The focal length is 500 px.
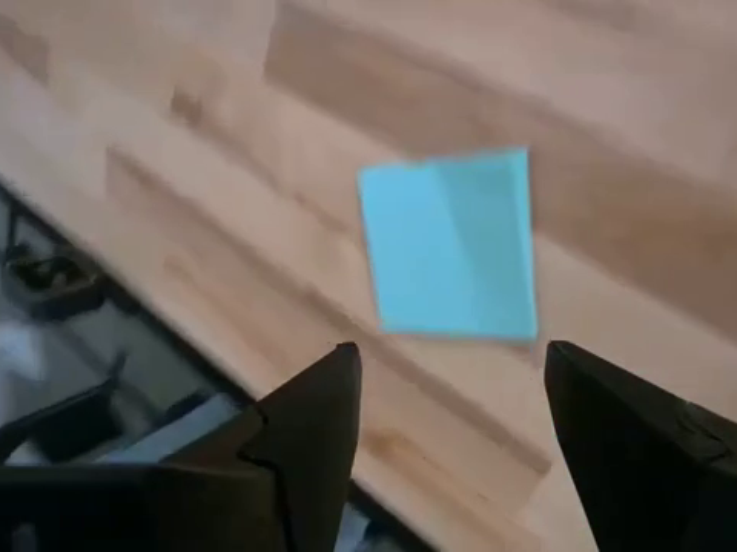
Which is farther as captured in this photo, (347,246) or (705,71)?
(347,246)

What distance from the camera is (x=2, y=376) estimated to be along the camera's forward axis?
2889mm

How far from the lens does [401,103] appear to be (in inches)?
8.62

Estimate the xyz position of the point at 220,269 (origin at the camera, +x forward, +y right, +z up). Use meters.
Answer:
(0.318, -0.091, 0.004)

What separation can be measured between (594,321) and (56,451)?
2.414m

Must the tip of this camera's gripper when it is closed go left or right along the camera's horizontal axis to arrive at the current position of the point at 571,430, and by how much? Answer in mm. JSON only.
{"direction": "right", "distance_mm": 17}

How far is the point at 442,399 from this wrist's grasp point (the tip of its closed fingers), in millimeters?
148

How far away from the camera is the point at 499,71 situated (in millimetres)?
192

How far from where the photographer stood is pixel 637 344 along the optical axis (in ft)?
0.615

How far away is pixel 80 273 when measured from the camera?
0.376 meters

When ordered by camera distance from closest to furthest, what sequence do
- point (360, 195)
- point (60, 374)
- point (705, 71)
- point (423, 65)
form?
point (705, 71)
point (423, 65)
point (360, 195)
point (60, 374)

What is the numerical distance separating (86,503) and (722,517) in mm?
62

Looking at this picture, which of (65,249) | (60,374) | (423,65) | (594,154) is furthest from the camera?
(60,374)

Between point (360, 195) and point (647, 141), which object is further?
point (360, 195)

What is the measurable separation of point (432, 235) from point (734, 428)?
0.556ft

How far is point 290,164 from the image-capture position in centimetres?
26.4

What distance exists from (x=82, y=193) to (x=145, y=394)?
1.982 m

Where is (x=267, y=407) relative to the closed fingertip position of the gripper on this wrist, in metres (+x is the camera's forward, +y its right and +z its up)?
(-0.035, -0.035, 0.000)

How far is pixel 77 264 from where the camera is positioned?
381 mm

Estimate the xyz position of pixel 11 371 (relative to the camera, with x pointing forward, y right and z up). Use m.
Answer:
(2.881, -1.935, -0.523)

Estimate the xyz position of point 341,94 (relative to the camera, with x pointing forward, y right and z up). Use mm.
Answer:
(235, -12, 85)

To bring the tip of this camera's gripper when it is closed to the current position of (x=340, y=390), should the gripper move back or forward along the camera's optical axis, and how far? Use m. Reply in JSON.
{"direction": "back", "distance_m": 0.026}

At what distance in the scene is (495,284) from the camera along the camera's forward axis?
0.216 metres

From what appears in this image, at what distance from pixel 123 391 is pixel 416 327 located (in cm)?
232.0

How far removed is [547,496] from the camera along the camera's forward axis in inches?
8.95

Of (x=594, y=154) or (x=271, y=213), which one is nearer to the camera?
(x=594, y=154)

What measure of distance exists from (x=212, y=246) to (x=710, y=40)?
0.886 feet
